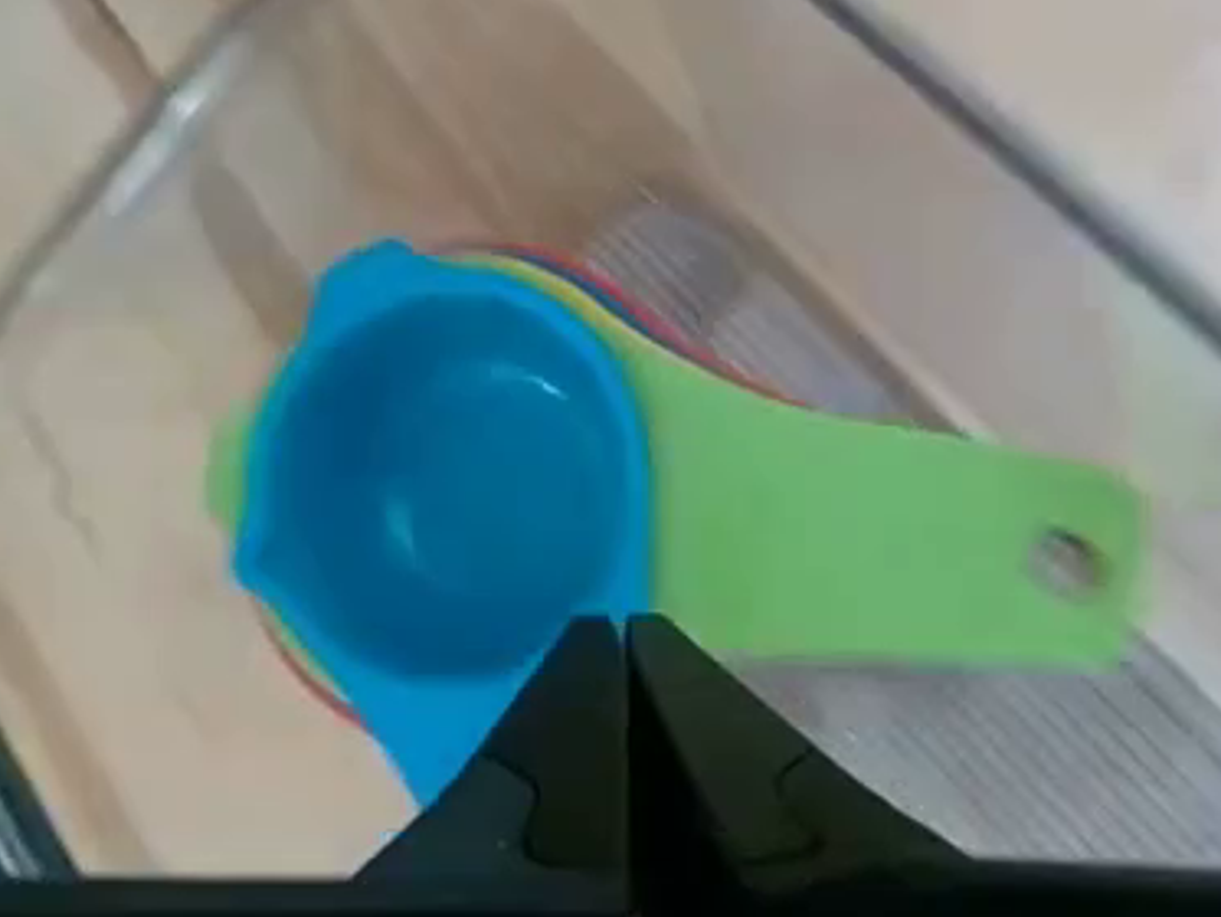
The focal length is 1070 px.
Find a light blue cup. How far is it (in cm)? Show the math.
Position in the image: (443, 528)
Opposite edges: (285, 621), (598, 338)
Apparent size = sqrt((598 - 285)^2 + (621 - 338)^2) = 422 px
Physical size: about 6.7 cm
Depth = focal length * physical size / apparent size = 1070 * 6.7 / 422 = 17.0 cm
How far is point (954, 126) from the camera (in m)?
0.20
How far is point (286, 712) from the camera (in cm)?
25.2
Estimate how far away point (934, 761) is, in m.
0.20
